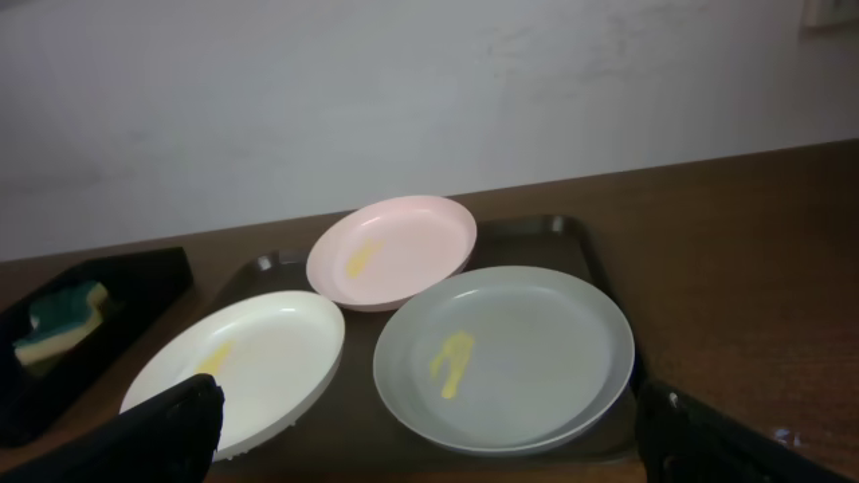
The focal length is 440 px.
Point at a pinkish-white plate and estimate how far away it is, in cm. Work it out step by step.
Position in the image: (397, 246)
Edges: (319, 292), (464, 208)
Size in pixels = √((464 - 319)² + (292 - 208)²) = 168 px
Real size ≈ 18.5 cm
Depth = focal length × real size / size in pixels = 440 × 18.5 / 168 = 48.5 cm
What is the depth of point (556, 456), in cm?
25.4
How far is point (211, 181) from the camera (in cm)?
67.4
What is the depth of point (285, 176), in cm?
65.4
